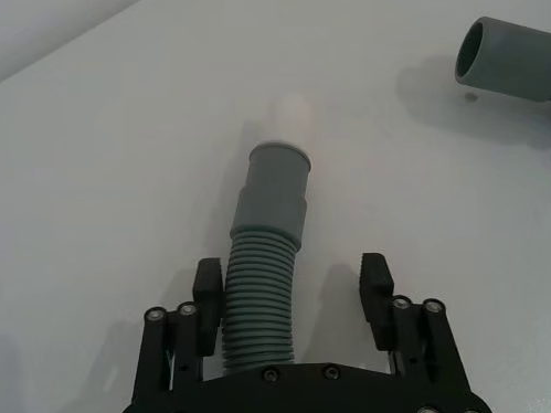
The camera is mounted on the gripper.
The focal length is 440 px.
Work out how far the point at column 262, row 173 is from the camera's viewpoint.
157 mm
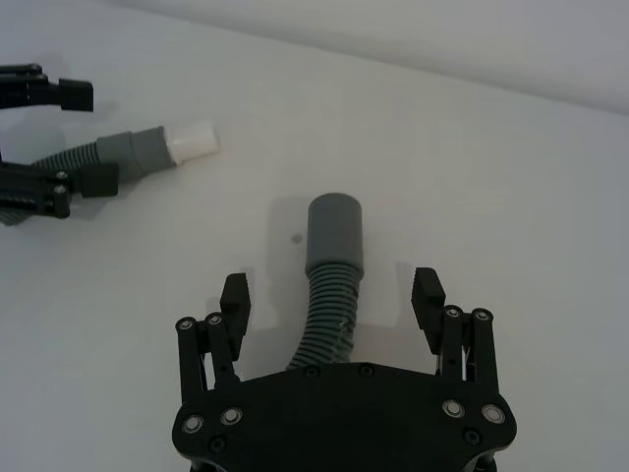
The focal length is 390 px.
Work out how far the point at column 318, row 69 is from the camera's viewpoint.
283 mm
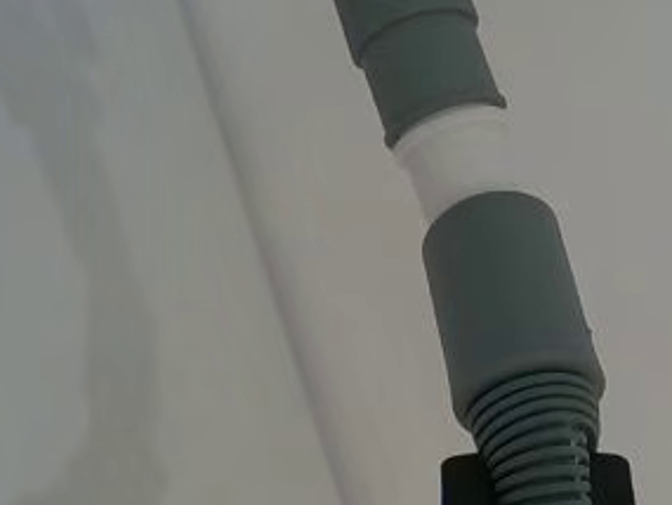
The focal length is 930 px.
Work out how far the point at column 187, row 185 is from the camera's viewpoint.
360 mm
